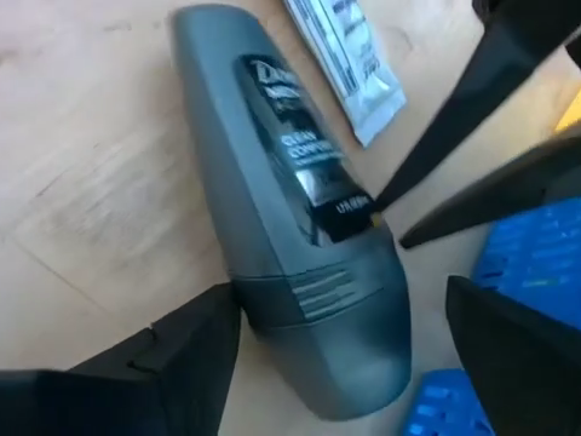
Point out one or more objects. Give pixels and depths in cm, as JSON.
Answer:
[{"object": "dark grey Dove bottle", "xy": [281, 207], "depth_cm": 8.9}, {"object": "small silver sachet", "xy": [341, 55], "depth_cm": 14.3}]

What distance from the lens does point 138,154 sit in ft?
0.36

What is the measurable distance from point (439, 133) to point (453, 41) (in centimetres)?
12.2

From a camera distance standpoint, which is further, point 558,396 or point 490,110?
point 490,110

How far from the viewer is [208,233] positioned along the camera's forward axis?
117 millimetres

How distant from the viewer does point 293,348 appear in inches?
3.60

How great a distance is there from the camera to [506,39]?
0.09 m

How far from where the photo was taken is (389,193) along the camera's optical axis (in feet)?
0.36

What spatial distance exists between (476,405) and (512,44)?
0.10 m

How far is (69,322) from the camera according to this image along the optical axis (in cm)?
9.7

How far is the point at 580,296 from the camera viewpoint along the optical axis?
11.0 centimetres

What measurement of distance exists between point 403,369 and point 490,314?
0.03 metres

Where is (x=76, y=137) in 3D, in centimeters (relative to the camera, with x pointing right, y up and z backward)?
(-5.5, 2.1, -10.4)

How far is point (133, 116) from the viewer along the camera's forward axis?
0.11 metres

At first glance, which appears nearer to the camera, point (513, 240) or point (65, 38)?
point (65, 38)

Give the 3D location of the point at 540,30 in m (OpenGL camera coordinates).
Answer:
(0.058, 0.043, -0.088)

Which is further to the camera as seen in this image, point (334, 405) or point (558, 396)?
point (334, 405)

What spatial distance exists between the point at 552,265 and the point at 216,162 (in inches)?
4.50
